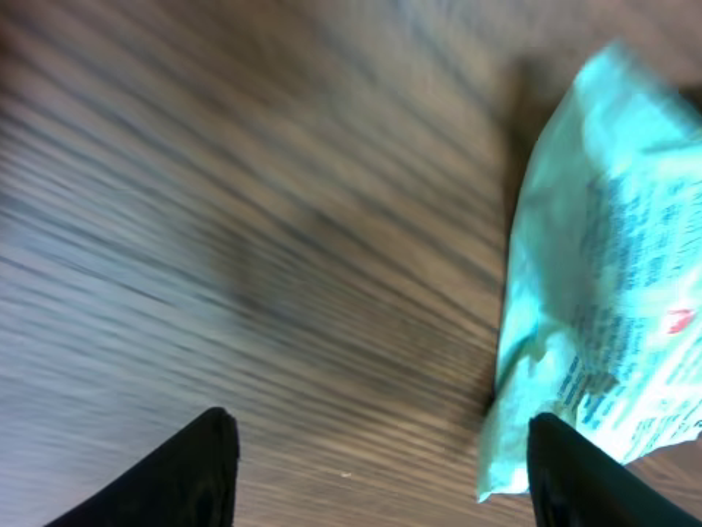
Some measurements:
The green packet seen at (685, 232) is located 7.1 centimetres from the end effector's fingertips.
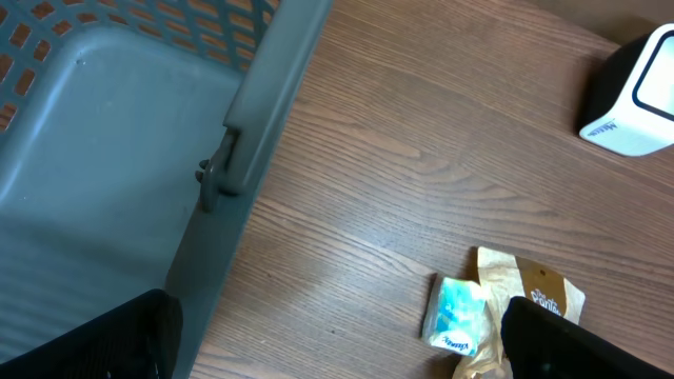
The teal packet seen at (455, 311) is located 29.8 centimetres from the end effector's fingertips.
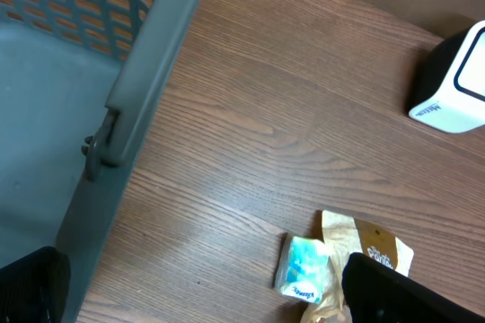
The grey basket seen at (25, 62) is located 36.5 centimetres from the end effector's fingertips.
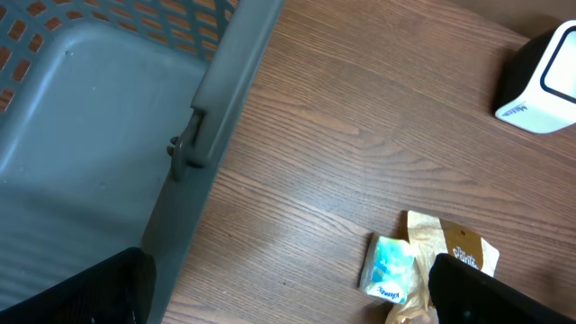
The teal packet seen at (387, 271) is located 29.8 centimetres from the end effector's fingertips.
